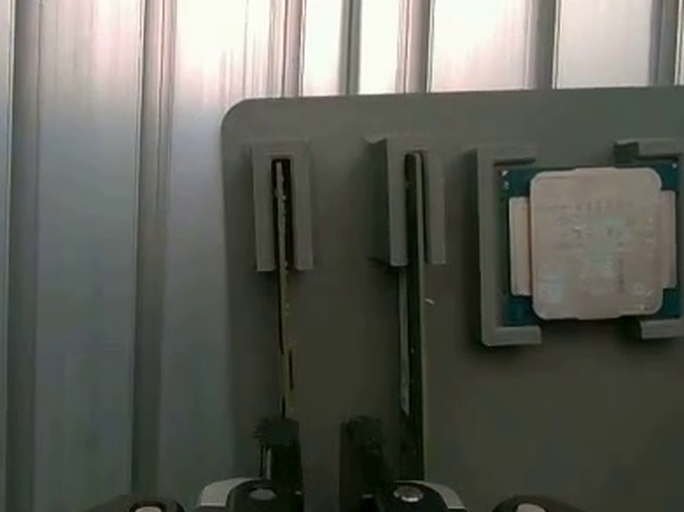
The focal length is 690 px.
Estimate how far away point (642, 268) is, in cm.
19.7
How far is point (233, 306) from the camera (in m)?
0.211
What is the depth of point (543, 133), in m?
0.209
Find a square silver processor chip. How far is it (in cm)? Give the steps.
Position in the image: (599, 254)
Endpoints: (598, 168), (601, 316)
Size in pixels = √((601 − 598)² + (316 − 168)²) = 148 px
Real size ≈ 4.3 cm
Distance from the camera = focal length × real size ÷ size in pixels = 690 × 4.3 ÷ 148 = 20.0 cm
